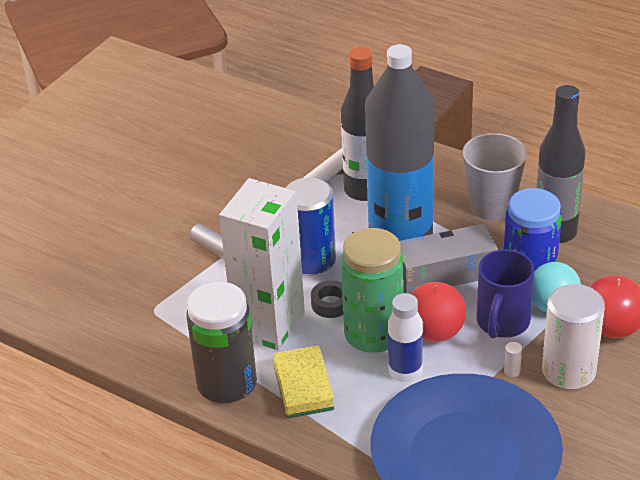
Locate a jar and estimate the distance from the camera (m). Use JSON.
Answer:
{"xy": [221, 342], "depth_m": 1.639}

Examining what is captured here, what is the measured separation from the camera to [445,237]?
1851 mm

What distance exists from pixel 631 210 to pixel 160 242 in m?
0.657

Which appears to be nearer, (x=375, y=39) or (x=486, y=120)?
(x=486, y=120)

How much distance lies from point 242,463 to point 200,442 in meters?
0.107

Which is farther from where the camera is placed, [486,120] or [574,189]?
[486,120]

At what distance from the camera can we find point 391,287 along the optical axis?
5.566ft

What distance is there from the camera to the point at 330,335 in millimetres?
1796

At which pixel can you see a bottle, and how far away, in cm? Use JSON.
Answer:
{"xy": [564, 160], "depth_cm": 181.5}

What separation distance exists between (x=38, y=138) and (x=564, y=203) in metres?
0.810

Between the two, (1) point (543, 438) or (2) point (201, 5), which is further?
(2) point (201, 5)

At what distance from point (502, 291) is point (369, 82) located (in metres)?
0.352

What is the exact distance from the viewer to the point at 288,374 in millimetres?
1715

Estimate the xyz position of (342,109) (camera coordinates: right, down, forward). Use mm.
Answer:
(31, -178, 1917)

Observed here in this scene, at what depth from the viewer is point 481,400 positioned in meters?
1.689

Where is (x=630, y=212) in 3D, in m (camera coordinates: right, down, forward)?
(0.432, -0.038, 1.949)

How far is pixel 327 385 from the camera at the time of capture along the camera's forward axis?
1699 millimetres

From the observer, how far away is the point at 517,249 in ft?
5.954

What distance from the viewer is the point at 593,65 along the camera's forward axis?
383.8cm
